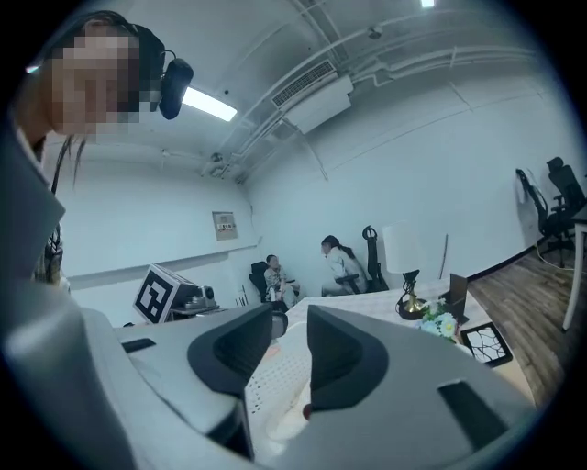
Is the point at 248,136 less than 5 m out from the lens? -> yes
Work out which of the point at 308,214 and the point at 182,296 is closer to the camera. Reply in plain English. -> Between the point at 308,214 and the point at 182,296, the one more in the foreground is the point at 182,296.
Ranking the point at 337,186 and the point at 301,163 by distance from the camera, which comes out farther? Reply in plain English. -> When the point at 337,186 and the point at 301,163 are compared by camera distance, the farther is the point at 301,163.
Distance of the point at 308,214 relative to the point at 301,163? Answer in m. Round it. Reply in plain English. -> Measured in 3D, the distance from the point at 301,163 to the point at 308,214 is 0.8 m.
